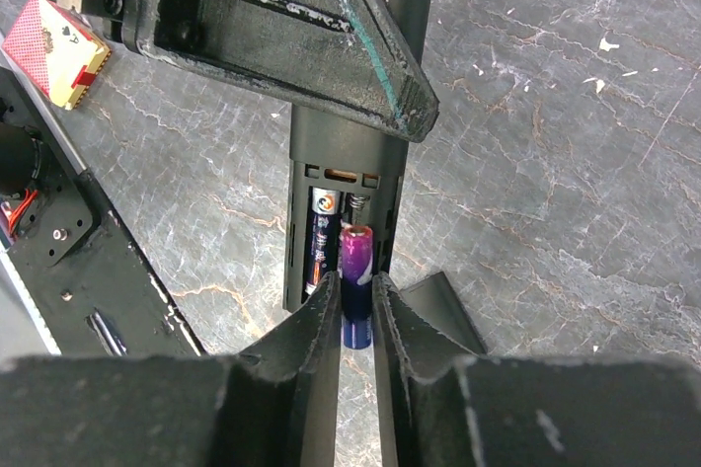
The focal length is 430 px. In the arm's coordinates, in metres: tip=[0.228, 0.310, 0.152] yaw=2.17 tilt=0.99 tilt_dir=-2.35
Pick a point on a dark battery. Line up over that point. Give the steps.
Dark battery: at (321, 241)
Spot straight below the gripper: (356, 279)
Error right in the image ≈ -0.011 m
Error up in the image ≈ 0.014 m
Image right, in the arm's axes = (cos(yaw), sin(yaw)) = (cos(2.17), sin(2.17)) = (-0.564, 0.826)
Image up, in the arm's axes = (-sin(yaw), cos(yaw)) = (-0.826, -0.564)
Move = error right · image right + error up · image up = -0.011 · (-0.564, 0.826) + 0.014 · (-0.826, -0.564) = (-0.005, -0.017) m
Goal = tip + move = (0.228, 0.310) + (-0.005, -0.017) = (0.223, 0.293) m
Distance to move = √((-0.005)² + (-0.017)²) = 0.018 m
Lined up to begin with (within 0.02 m)? 0.018 < 0.02, so yes
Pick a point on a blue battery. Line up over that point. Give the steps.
Blue battery: at (357, 258)
Spot straight below the gripper: (356, 279)
Error right in the image ≈ 0.004 m
Error up in the image ≈ 0.007 m
Image right, in the arm's axes = (cos(yaw), sin(yaw)) = (cos(2.17), sin(2.17)) = (-0.564, 0.826)
Image up, in the arm's axes = (-sin(yaw), cos(yaw)) = (-0.826, -0.564)
Move = error right · image right + error up · image up = 0.004 · (-0.564, 0.826) + 0.007 · (-0.826, -0.564) = (-0.008, -0.001) m
Goal = tip + move = (0.228, 0.310) + (-0.008, -0.001) = (0.220, 0.309) m
Distance to move = √((-0.008)² + (-0.001)²) = 0.008 m
Lined up to begin with (within 0.02 m)? 0.008 < 0.02, so yes
